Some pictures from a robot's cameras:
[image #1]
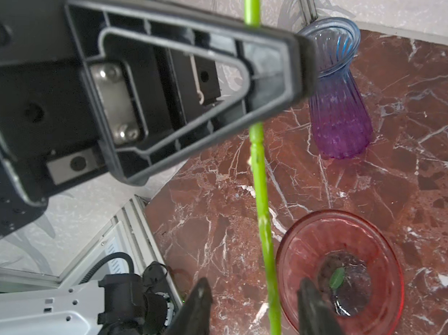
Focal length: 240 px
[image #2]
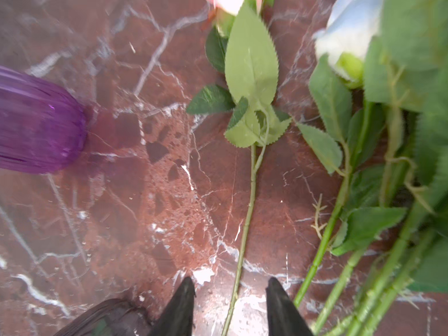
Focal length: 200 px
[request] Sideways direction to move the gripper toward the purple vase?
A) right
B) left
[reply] B
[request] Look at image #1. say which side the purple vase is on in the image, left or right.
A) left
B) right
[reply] B
